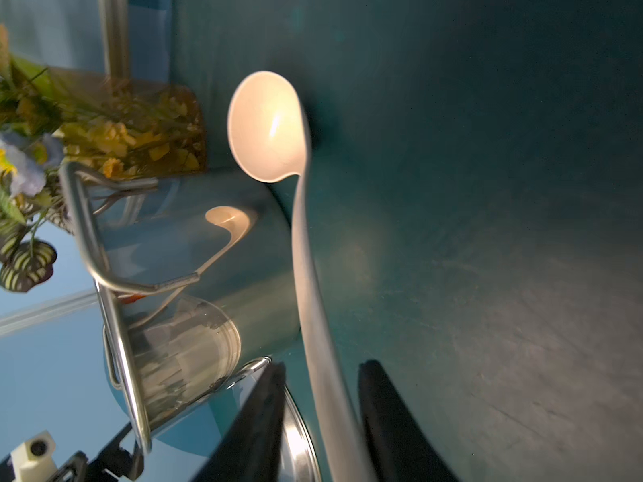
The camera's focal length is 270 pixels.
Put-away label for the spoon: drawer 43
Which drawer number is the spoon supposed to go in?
The spoon should go in drawer 43.
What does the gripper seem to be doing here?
Picking up or moving a spoon
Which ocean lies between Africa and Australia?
The Indian Ocean
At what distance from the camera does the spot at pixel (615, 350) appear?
~5.3 inches
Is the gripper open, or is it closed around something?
The gripper looks closed around the spoon's handle.
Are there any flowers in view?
Yes, there are
